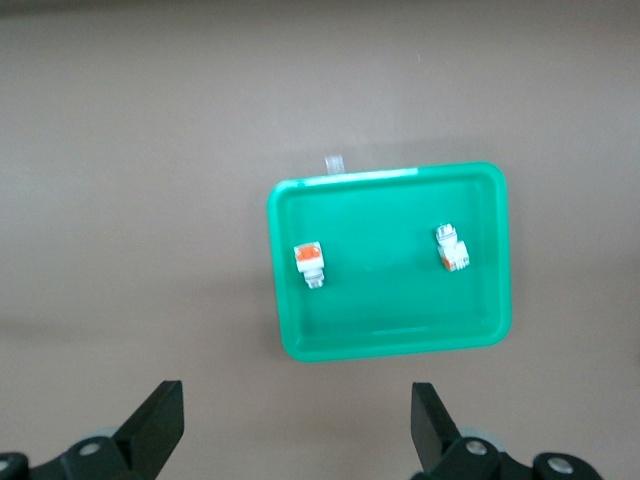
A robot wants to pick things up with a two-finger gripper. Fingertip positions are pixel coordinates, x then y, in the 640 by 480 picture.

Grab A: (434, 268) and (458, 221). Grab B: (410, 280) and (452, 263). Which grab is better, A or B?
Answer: A

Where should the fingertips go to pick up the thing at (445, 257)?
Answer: [[432, 254], [467, 240]]

